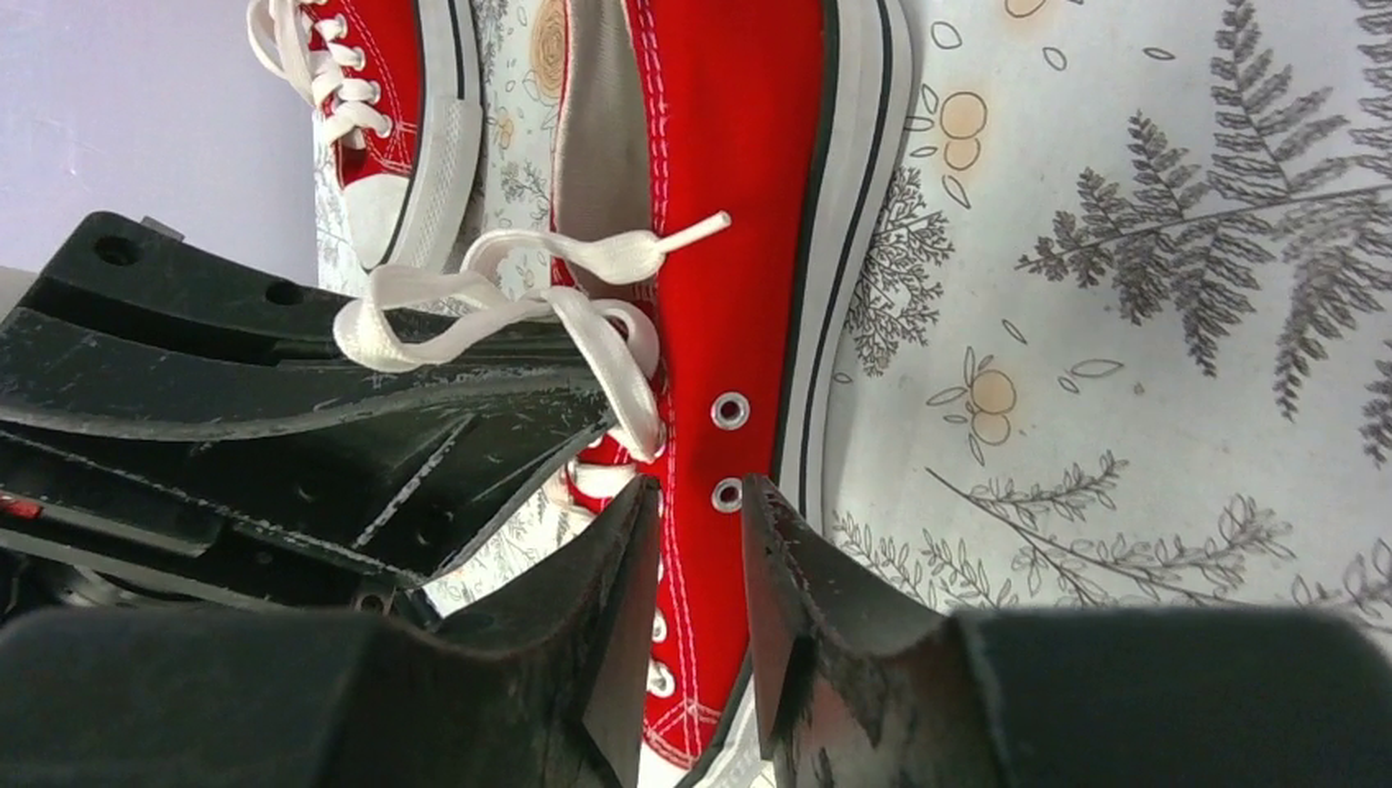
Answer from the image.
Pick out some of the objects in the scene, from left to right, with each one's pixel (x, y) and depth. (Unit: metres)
1. red sneaker: [396, 84]; 0.307 m
2. red sneaker: [783, 119]; 0.140 m

